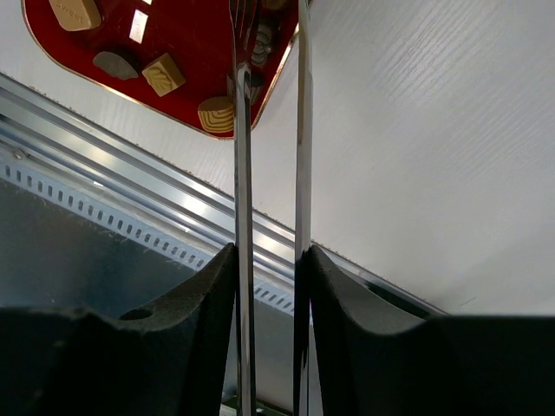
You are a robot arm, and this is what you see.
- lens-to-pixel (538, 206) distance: 10.8 in.
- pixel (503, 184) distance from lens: 10.5 in.
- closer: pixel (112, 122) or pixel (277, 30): Pixel (277, 30).
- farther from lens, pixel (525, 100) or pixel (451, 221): Pixel (451, 221).
